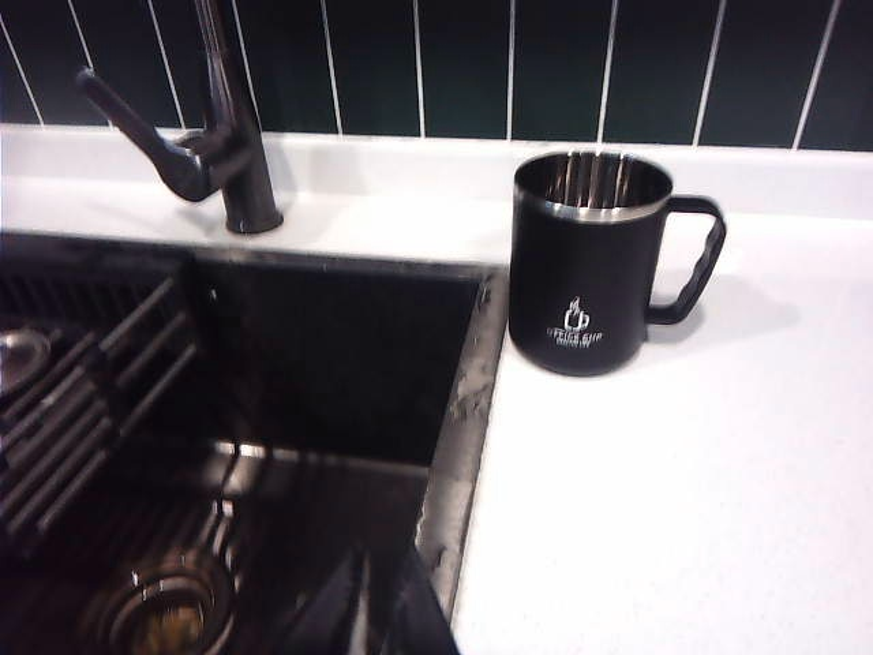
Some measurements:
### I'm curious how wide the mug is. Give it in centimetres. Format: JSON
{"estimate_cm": 11.3}

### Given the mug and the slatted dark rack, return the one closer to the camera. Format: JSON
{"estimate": "mug"}

